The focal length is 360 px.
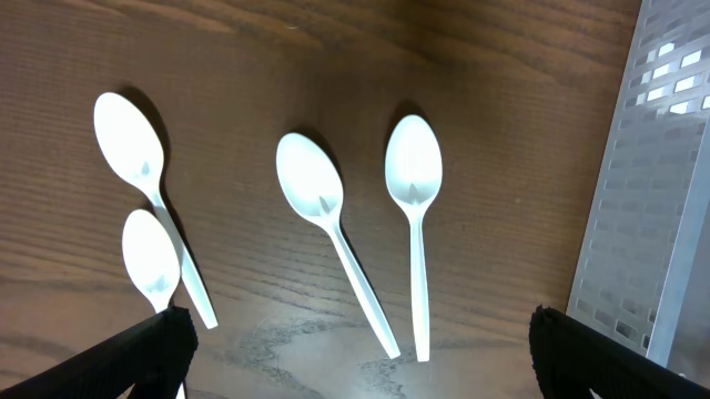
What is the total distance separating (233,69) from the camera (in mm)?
242

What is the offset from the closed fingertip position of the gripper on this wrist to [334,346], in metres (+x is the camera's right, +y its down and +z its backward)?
(-0.016, 0.068, -0.155)

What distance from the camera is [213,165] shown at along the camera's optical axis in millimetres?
245

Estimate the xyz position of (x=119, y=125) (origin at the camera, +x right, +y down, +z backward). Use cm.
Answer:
(-15.4, -4.8, -23.1)

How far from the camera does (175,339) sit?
3.44 inches

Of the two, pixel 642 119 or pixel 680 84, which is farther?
pixel 642 119

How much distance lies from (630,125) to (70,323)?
397 millimetres

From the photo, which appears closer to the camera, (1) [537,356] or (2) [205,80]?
(1) [537,356]

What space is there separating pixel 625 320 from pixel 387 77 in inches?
7.85

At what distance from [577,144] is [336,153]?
16.6cm

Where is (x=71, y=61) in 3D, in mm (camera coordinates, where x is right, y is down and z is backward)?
(-194, -94, -241)

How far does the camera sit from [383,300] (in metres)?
0.249

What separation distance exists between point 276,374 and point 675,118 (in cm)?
28.8

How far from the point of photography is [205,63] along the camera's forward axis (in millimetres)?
242

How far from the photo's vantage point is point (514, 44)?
0.797 ft

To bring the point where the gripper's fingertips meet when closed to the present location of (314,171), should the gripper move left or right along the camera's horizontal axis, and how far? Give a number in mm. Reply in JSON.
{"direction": "left", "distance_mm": 27}

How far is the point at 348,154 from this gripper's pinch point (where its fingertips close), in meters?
0.163

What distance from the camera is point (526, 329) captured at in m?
0.251

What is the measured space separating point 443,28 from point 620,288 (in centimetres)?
19.4

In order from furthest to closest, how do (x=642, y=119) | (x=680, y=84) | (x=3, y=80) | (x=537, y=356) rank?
(x=3, y=80), (x=642, y=119), (x=680, y=84), (x=537, y=356)

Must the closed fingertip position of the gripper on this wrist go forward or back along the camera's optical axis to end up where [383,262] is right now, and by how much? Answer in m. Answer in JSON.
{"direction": "forward", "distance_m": 0.153}

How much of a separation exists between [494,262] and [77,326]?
11.56 inches

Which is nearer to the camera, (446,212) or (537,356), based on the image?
(537,356)

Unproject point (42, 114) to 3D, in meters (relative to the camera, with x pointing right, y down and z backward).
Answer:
(-0.214, -0.058, -0.242)

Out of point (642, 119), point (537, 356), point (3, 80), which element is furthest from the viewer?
point (3, 80)

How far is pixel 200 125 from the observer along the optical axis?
24.3 cm

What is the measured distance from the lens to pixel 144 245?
0.777ft
